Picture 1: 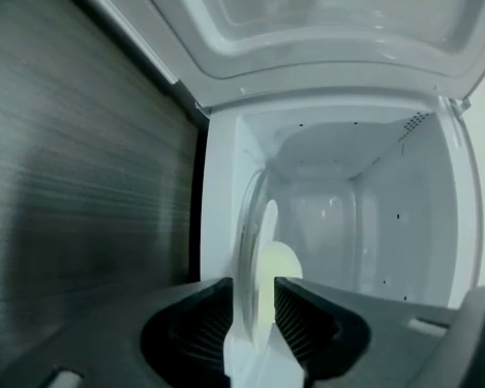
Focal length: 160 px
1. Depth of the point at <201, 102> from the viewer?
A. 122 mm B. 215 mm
A
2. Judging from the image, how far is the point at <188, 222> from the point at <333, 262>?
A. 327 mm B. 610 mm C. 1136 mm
A
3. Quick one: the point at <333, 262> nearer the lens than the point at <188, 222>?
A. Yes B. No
B
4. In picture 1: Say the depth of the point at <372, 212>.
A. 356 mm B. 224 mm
B
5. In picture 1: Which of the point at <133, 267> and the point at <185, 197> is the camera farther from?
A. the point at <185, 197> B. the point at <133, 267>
A
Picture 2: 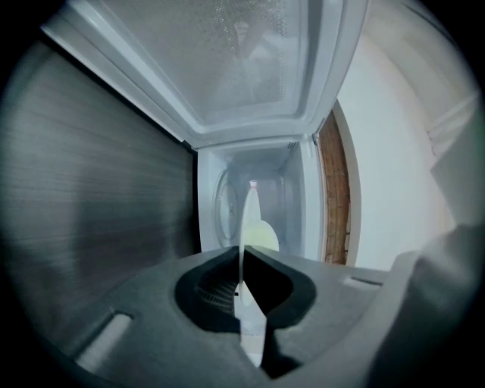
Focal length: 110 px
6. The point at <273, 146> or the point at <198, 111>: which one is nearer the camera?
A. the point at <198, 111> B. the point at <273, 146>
A
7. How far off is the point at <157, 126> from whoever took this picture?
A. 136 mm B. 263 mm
A
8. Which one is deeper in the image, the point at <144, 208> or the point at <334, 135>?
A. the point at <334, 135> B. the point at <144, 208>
A
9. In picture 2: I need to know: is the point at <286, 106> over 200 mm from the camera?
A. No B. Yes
A
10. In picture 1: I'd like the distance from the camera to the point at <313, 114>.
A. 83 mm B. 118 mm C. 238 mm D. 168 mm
B
